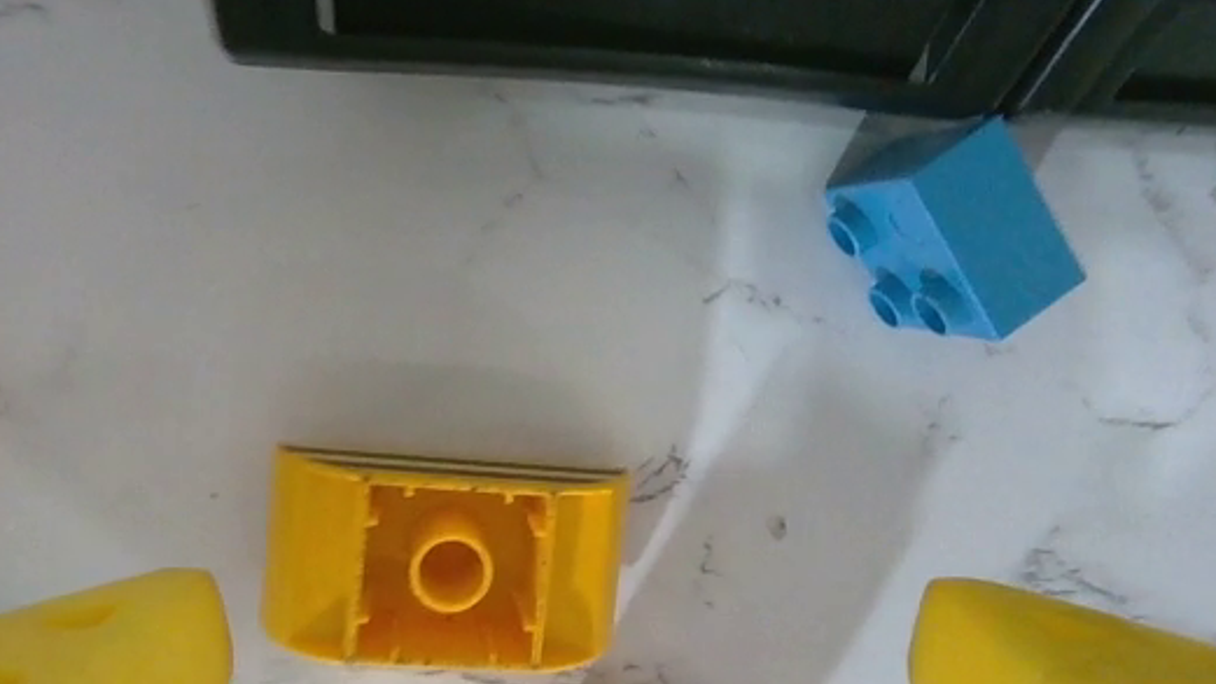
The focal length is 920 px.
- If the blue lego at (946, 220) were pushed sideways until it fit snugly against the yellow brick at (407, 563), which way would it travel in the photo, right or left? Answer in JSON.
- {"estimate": "left"}
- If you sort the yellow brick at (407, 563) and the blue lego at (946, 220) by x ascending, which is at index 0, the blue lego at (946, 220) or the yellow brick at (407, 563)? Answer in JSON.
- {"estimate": "the yellow brick"}
